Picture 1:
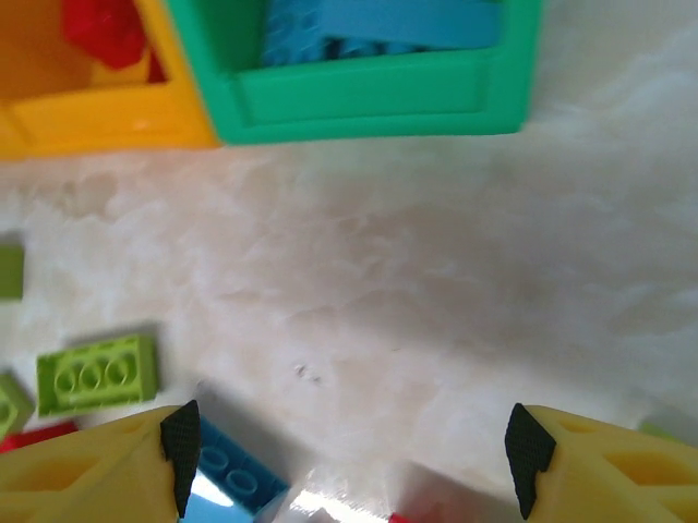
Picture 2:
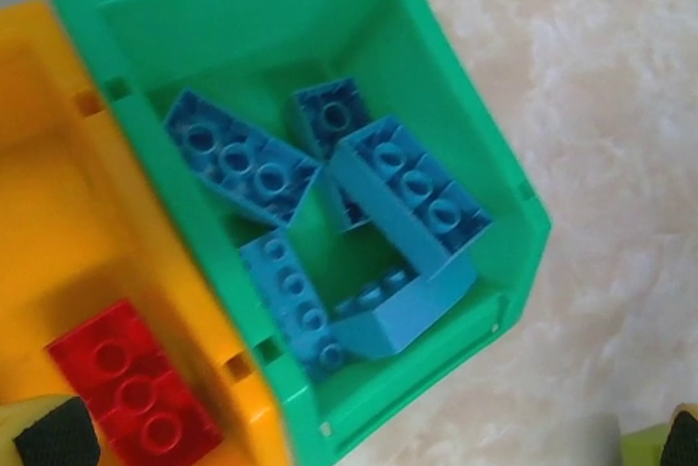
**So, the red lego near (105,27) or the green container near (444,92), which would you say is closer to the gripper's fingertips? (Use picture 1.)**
The green container.

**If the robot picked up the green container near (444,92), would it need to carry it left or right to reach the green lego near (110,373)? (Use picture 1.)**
Left.

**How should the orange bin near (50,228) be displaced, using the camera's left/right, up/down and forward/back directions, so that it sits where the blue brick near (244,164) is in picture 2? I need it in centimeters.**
Right by 7.2 centimetres, up by 2.6 centimetres and forward by 1.6 centimetres.

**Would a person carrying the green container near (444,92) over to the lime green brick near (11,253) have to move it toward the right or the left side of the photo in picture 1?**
Left.

